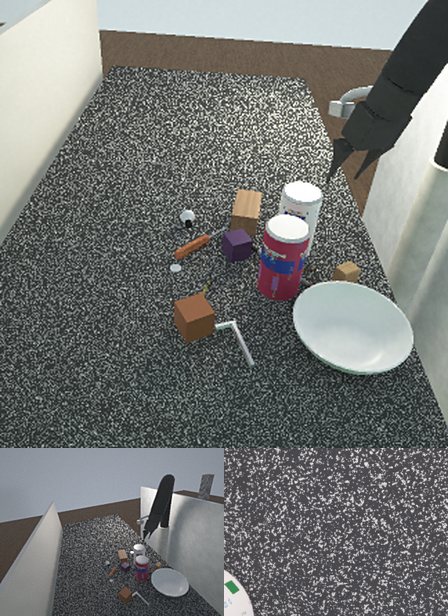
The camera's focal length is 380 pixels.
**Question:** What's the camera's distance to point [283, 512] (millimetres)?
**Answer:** Maybe 210 millimetres.

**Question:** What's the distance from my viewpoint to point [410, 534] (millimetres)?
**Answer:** Maybe 202 millimetres.

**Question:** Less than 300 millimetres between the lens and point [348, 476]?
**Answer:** Yes

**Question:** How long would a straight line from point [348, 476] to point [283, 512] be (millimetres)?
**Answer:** Approximately 40 millimetres.

